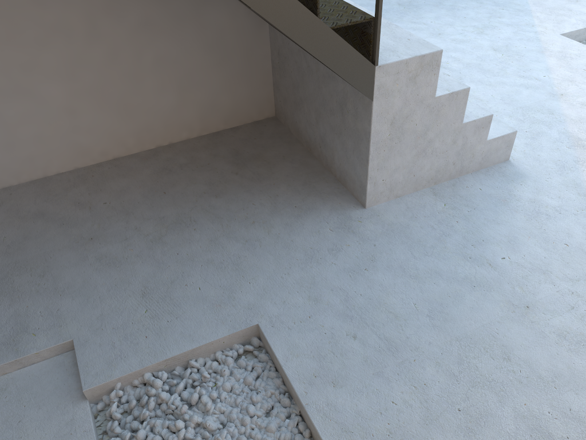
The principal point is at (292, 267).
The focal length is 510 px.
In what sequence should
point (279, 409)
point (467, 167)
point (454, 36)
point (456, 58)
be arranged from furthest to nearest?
point (454, 36) > point (456, 58) > point (467, 167) > point (279, 409)

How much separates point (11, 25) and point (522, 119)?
2887 mm

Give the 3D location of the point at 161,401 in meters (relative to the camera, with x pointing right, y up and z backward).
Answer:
(-0.50, -0.50, -1.90)

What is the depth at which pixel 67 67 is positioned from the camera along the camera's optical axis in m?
2.63

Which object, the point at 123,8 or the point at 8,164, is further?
the point at 8,164

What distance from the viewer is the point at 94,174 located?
293cm

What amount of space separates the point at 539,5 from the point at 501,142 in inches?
111

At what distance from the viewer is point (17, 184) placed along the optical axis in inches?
114

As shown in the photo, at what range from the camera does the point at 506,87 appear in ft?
11.4

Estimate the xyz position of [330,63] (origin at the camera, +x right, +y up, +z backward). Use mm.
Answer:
(147, 798, -1979)

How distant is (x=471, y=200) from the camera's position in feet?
8.50

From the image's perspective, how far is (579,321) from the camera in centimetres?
200

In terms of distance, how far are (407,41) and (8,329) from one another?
2.12 meters

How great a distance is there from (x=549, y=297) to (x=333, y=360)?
956 millimetres

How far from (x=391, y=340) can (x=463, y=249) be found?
653 mm

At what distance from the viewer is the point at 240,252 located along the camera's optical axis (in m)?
2.38

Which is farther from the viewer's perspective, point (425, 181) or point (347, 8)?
point (425, 181)

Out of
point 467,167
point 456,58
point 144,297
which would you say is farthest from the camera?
point 456,58

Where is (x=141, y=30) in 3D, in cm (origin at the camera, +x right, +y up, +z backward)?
(-80, 125, -267)

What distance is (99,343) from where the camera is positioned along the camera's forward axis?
2.03 m

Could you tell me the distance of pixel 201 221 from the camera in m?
2.57

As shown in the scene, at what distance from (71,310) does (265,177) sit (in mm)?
1245

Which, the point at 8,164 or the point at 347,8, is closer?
the point at 347,8
